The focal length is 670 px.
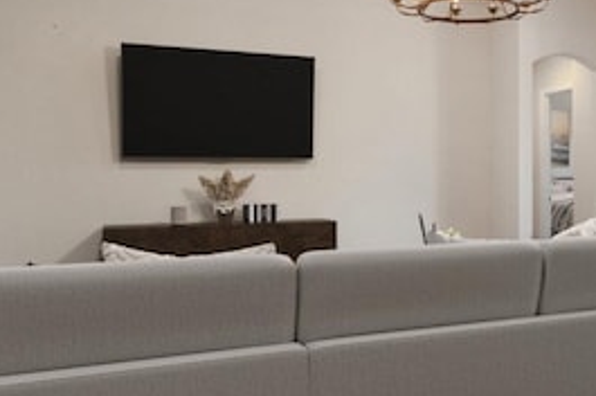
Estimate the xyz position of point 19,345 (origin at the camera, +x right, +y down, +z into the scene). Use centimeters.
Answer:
(-80, 42, 214)

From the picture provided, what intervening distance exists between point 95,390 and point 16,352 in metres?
0.25

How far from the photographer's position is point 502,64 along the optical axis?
22.7ft

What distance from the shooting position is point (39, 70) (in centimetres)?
579

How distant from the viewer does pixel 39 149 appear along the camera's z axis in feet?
19.1

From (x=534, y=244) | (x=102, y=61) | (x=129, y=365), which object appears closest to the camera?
(x=129, y=365)

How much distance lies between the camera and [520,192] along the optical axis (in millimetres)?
6718

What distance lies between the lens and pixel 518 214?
6736 mm

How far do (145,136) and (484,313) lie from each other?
4.08 m

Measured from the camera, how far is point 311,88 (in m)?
6.35

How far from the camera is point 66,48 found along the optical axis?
5.84 metres

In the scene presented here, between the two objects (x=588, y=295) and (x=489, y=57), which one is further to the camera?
(x=489, y=57)

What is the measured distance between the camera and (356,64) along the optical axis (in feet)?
21.6

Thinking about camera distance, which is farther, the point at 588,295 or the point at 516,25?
the point at 516,25

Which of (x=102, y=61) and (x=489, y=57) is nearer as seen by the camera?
(x=102, y=61)

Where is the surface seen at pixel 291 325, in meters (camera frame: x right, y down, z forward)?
(-0.01, 0.44, 2.39)

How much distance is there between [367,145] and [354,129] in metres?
0.21

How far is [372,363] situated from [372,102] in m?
4.56

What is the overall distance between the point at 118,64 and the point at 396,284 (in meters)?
4.24

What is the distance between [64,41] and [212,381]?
173 inches

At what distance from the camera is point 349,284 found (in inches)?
94.6

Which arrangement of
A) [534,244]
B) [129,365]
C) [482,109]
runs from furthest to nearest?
[482,109]
[534,244]
[129,365]

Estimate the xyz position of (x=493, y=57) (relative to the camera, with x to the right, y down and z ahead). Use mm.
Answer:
(2173, -1552, 7050)
